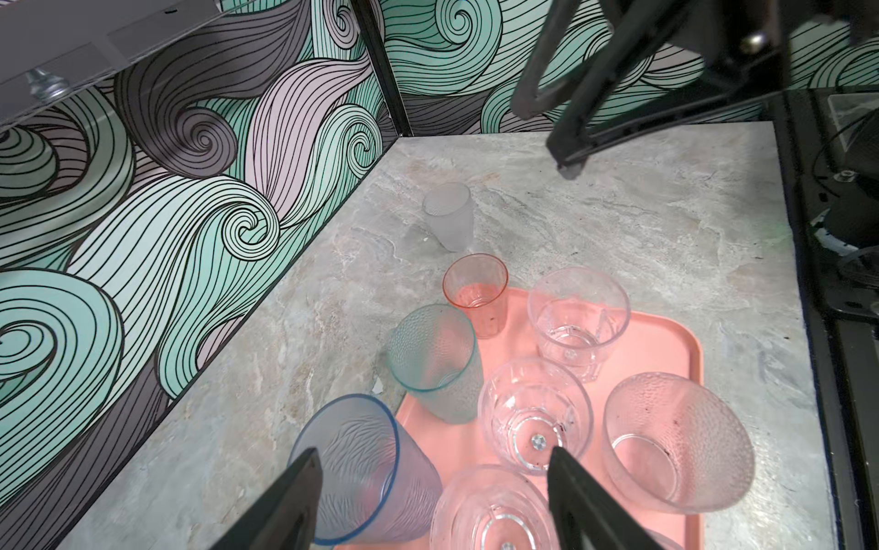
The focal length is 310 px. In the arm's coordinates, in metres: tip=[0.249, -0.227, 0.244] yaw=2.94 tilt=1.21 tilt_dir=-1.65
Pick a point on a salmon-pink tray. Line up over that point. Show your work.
Salmon-pink tray: pixel (657, 344)
Going straight down, the gripper lands at: (521, 529)
Gap right in the image ≈ 0.168 m
Gap up in the image ≈ 0.142 m
Image right, in the arm's axes = (cos(yaw), sin(yaw)) = (cos(2.94), sin(2.94)) = (-0.980, 0.200)
Image up, in the arm's axes = (-sin(yaw), cos(yaw)) = (-0.200, -0.980)
Move = gap right * image right + gap up * image up = 0.168 * (-0.980, 0.200) + 0.142 * (-0.200, -0.980) = (-0.193, -0.106) m
New position = tip + move = (0.249, -0.227) + (-0.193, -0.106) = (0.056, -0.333) m
Distance to move = sqrt((-0.193)^2 + (-0.106)^2) = 0.220 m
Already lined up (within 0.02 m)? 0.220 >= 0.02, so no
